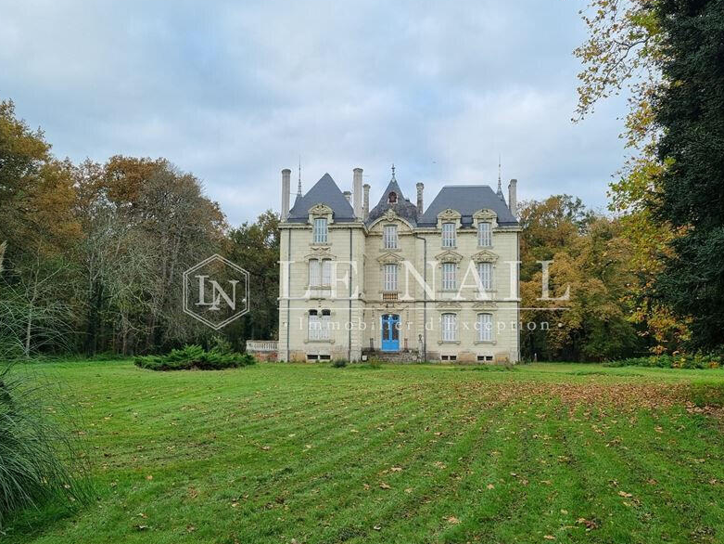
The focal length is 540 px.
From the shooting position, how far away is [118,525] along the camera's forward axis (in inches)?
161

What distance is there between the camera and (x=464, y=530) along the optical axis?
407cm

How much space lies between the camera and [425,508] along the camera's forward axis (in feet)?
15.0

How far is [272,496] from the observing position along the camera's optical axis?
481 centimetres

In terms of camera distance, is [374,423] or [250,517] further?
[374,423]

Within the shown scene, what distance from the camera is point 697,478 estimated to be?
17.3 ft

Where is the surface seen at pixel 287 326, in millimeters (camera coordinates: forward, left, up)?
(29676, 4020, -2999)

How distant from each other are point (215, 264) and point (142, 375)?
18.8 meters

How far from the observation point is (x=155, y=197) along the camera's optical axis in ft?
107

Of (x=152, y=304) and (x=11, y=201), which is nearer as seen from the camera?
(x=11, y=201)

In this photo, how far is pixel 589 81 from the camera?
41.9ft

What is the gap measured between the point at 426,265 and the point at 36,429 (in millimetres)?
27455

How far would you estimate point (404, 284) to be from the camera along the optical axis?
31030 mm

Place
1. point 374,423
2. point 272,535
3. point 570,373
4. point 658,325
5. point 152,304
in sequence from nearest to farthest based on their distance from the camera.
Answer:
point 272,535 → point 374,423 → point 658,325 → point 570,373 → point 152,304

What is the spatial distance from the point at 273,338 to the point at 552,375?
21.5 m

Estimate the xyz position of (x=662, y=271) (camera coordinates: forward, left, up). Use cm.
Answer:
(1010, -569, 0)

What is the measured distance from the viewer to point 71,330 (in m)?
5.12

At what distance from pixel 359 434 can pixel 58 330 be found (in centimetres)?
403

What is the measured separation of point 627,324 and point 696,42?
2442 centimetres

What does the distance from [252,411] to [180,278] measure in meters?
23.7

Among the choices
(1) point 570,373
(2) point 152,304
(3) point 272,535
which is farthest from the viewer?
(2) point 152,304

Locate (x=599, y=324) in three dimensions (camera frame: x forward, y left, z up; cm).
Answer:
(3114, -1387, -308)
